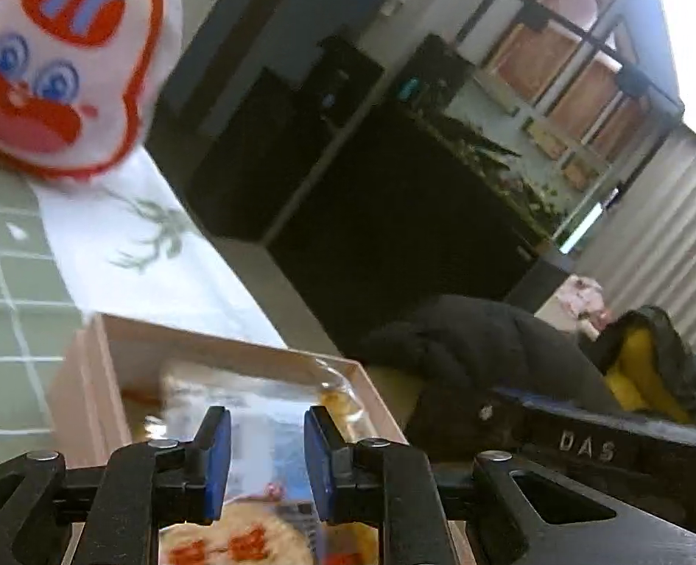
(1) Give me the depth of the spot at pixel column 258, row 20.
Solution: about 278.7cm
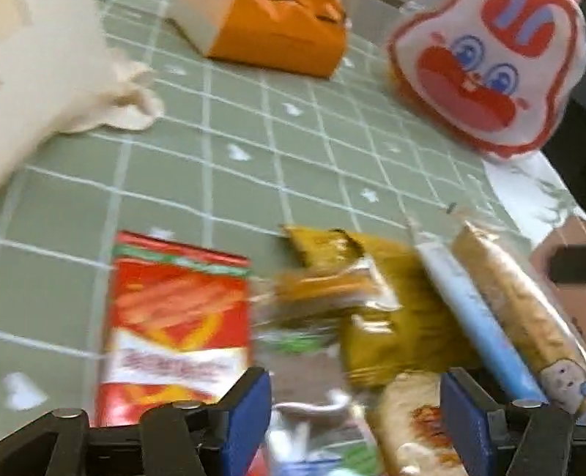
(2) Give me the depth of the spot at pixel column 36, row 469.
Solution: about 8.1cm
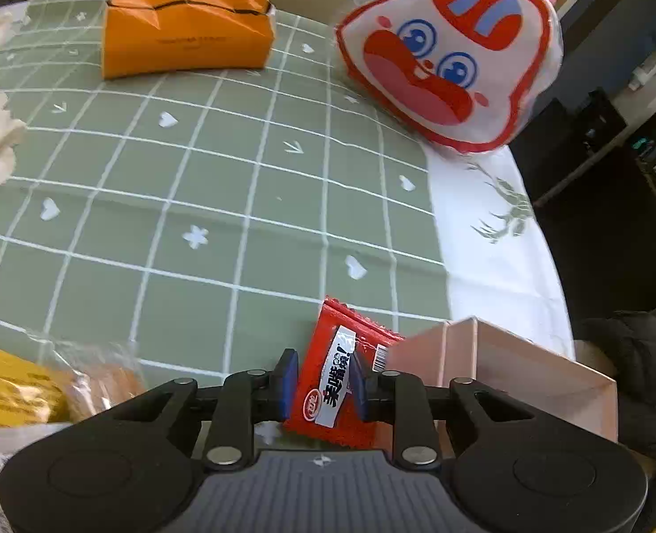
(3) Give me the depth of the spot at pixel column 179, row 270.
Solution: about 16.6cm
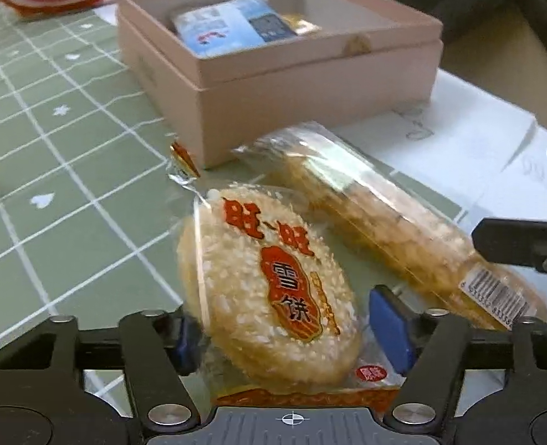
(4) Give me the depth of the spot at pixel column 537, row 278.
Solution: about 18.3cm
